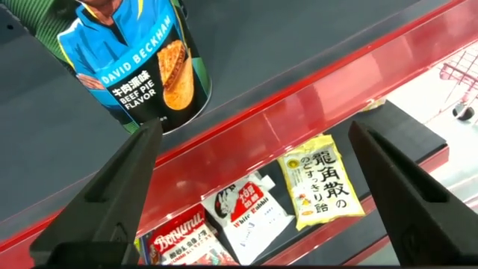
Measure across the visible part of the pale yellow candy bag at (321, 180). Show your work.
True span: about 12.6 cm
Endpoints: (287, 190), (346, 174)
Apparent span = sqrt((346 - 287)^2 + (190 - 174)^2) = 61 px
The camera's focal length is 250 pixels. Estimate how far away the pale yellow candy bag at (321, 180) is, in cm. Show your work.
Distance from the camera = focal length * true span / apparent span = 250 * 12.6 / 61 = 51.6 cm
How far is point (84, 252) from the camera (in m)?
0.064
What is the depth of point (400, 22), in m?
0.162
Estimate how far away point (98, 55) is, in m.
0.106
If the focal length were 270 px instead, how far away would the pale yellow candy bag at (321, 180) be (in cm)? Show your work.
Distance from the camera = focal length * true span / apparent span = 270 * 12.6 / 61 = 55.8 cm
